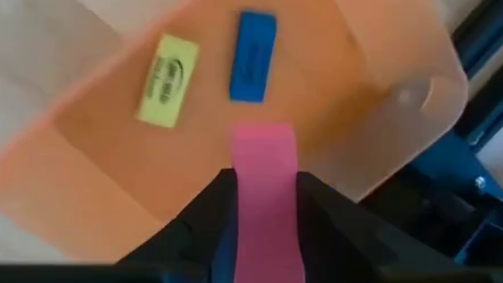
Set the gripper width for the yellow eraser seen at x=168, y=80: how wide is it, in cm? 2.2 cm
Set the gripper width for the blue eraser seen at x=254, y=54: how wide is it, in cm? 2.1 cm
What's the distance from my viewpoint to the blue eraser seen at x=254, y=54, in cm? 21.7 cm
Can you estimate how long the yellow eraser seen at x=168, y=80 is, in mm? 52 mm
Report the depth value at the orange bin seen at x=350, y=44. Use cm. 23.3 cm
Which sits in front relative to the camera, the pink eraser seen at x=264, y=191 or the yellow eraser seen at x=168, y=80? the pink eraser
